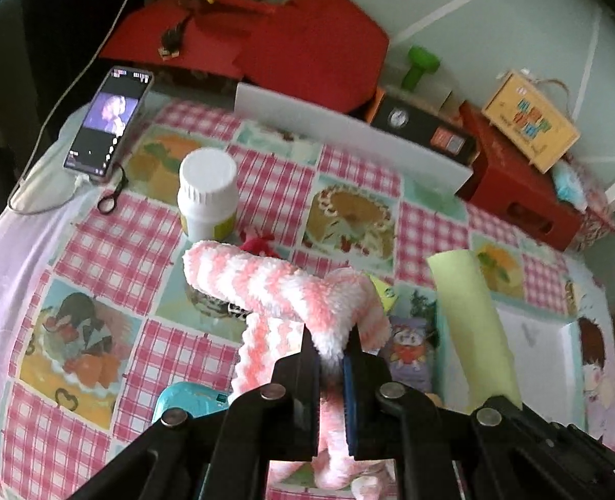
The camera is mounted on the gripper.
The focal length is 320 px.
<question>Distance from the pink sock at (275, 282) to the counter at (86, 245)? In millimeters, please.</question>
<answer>The pink sock at (275, 282) lies at a distance from the counter at (86, 245) of about 287 mm.</answer>
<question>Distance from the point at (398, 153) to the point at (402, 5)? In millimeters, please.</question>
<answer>The point at (398, 153) lies at a distance from the point at (402, 5) of about 371 mm.</answer>
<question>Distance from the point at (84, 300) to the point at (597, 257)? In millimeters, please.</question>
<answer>The point at (84, 300) lies at a distance from the point at (597, 257) of about 1435 mm.</answer>
